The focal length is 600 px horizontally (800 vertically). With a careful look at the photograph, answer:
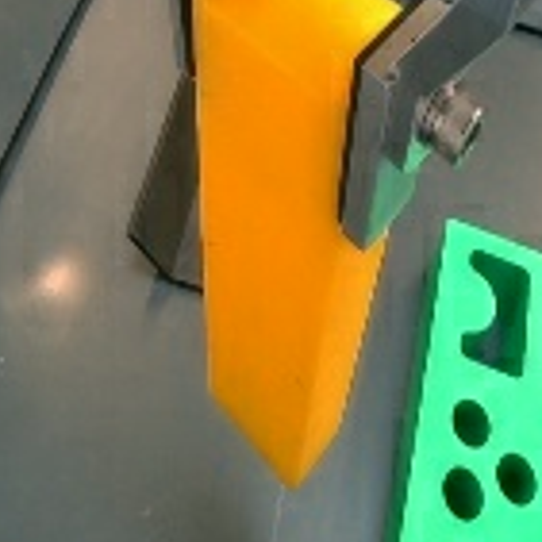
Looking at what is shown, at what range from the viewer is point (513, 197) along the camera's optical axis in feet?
1.563

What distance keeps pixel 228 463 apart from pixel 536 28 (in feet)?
1.378

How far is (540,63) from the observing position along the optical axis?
1.774ft

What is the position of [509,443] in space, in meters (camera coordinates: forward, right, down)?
(0.341, 0.133, 0.072)

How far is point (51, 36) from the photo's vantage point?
19.50 inches

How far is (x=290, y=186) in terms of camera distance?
15.0 centimetres

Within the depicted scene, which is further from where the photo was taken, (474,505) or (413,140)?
(474,505)

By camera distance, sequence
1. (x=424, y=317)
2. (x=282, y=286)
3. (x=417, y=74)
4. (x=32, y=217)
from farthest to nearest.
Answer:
1. (x=32, y=217)
2. (x=424, y=317)
3. (x=282, y=286)
4. (x=417, y=74)

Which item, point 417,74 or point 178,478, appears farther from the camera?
point 178,478

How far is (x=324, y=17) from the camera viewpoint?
0.440 feet

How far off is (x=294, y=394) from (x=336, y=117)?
99mm

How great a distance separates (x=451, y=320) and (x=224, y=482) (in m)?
0.157

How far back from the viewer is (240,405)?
0.243 meters

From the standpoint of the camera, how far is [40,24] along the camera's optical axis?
489 mm

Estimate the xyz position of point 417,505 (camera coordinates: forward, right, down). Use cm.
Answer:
(32.3, 7.7, 9.3)

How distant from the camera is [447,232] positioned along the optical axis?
1.299 ft

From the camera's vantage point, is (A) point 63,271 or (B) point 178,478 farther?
(A) point 63,271

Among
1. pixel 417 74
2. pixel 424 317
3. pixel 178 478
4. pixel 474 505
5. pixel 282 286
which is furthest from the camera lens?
pixel 424 317

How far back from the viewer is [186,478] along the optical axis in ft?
1.216

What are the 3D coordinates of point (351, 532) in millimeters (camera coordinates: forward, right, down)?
(365, 48, 117)

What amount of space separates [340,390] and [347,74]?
117 millimetres

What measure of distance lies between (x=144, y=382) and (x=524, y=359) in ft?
0.778

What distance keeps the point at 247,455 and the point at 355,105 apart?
28.4cm
